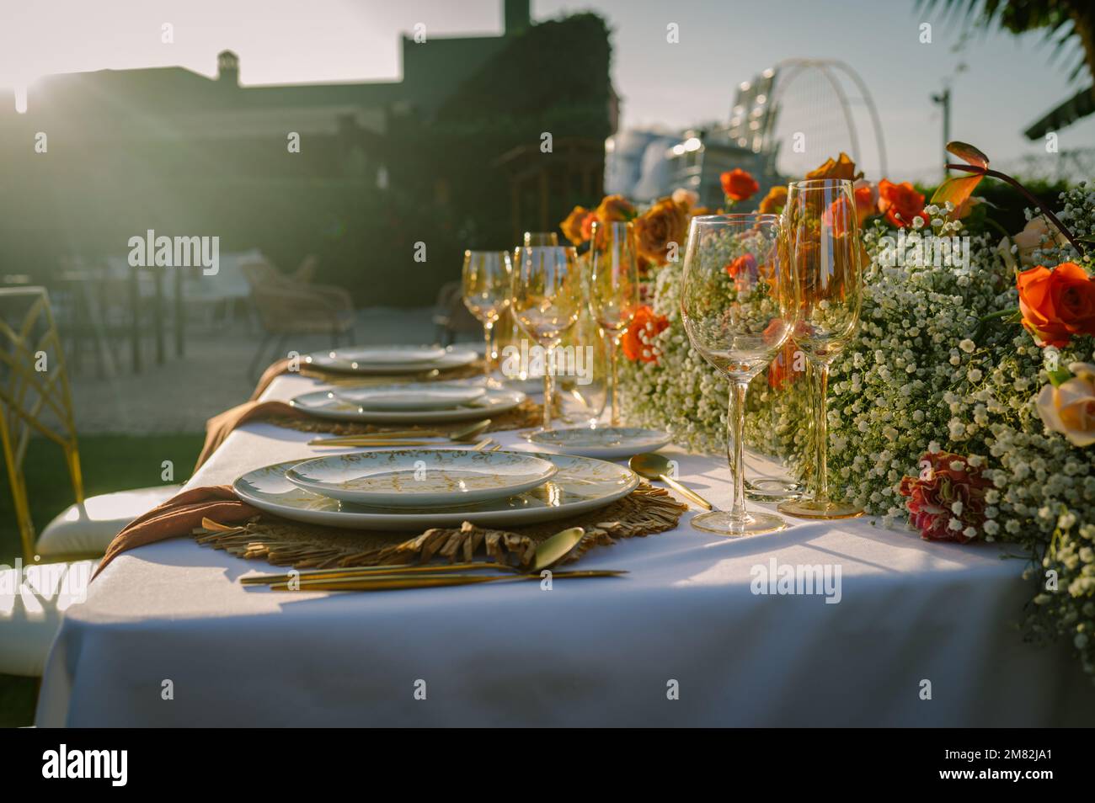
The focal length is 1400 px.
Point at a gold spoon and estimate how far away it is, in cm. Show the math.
Position in the image: (539, 564)
Endpoints: (243, 583), (575, 547)
Size in pixels = √((575 - 243)² + (583 - 547)²) = 334 px
Physical size ≈ 21.7 cm
Depth = focal length × physical size / size in pixels = 1400 × 21.7 / 334 = 91.0 cm
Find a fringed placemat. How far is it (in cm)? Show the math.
Position in the image: (439, 539)
Endpoints: (203, 544), (675, 522)
Size in pixels = √((675 - 203)² + (544 - 522)²) = 473 px
Physical size ≈ 32.3 cm
Depth = focal length × physical size / size in pixels = 1400 × 32.3 / 473 = 95.6 cm
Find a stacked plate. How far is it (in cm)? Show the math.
Position in the image: (434, 488)
Endpoints: (237, 491), (638, 481)
Size in pixels = √((638 - 237)² + (491 - 481)²) = 401 px
Physical size ≈ 29.7 cm
Depth = focal length × physical size / size in pixels = 1400 × 29.7 / 401 = 103.7 cm
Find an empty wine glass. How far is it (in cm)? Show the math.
Position in the image: (825, 310)
Endpoints: (821, 517), (825, 178)
Size in pixels = √((825 - 821)² + (517 - 178)²) = 339 px
Physical size ≈ 24.3 cm
Depth = focal length × physical size / size in pixels = 1400 × 24.3 / 339 = 100.4 cm
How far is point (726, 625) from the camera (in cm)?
89.8
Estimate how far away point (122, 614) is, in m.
0.85
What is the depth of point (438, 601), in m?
0.87
